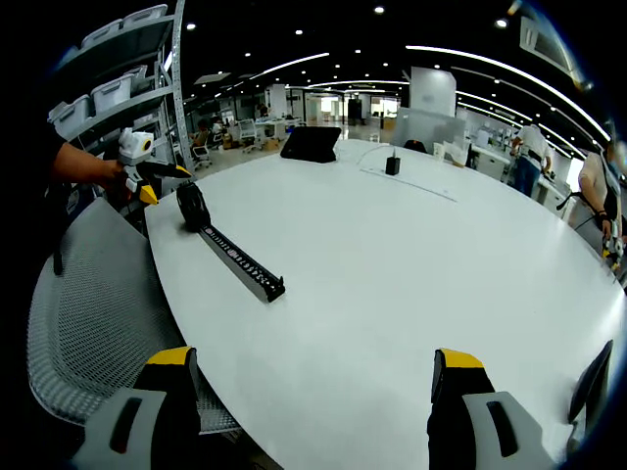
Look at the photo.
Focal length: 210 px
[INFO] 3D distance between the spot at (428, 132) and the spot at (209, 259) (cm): 127.7
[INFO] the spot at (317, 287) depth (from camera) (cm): 23.8
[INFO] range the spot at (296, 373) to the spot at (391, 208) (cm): 33.8
